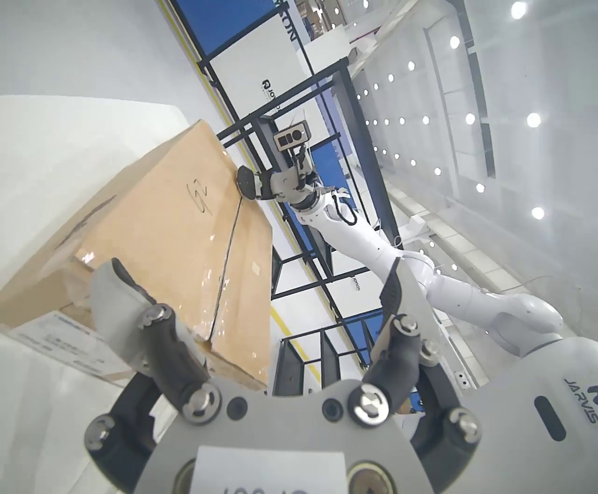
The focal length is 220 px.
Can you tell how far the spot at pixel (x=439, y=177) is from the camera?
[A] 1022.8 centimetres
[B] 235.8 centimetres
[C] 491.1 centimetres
C
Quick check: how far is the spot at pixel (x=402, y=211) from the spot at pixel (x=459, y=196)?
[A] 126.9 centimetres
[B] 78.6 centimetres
A
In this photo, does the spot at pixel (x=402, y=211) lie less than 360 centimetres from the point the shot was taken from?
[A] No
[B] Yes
A
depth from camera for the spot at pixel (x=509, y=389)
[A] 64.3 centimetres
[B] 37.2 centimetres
B
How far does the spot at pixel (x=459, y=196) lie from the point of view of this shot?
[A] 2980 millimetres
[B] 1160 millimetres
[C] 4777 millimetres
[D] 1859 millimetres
C
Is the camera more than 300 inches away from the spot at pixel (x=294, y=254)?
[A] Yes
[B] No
B
